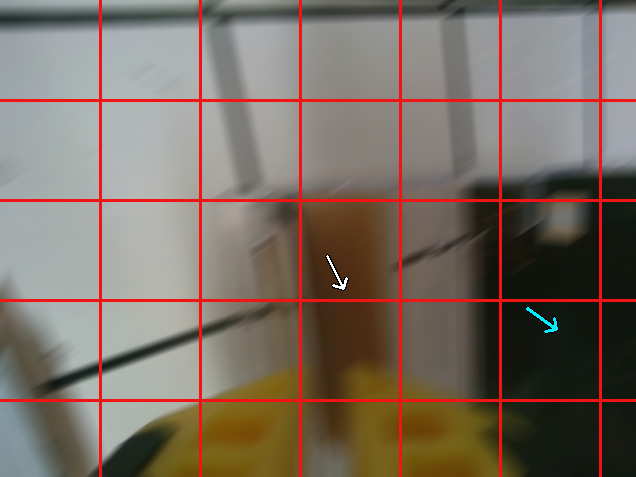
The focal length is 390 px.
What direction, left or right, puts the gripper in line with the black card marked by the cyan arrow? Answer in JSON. {"result": "right"}
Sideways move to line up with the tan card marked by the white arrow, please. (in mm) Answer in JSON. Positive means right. {"right_mm": 5}
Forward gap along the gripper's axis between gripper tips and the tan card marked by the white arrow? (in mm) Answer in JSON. {"result_mm": 21}
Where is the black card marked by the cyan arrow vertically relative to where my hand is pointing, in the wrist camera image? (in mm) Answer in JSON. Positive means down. {"down_mm": -7}
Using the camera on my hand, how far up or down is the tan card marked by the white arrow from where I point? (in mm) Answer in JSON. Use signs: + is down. {"down_mm": -14}
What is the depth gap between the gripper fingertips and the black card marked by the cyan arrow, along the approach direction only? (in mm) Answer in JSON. {"result_mm": 13}
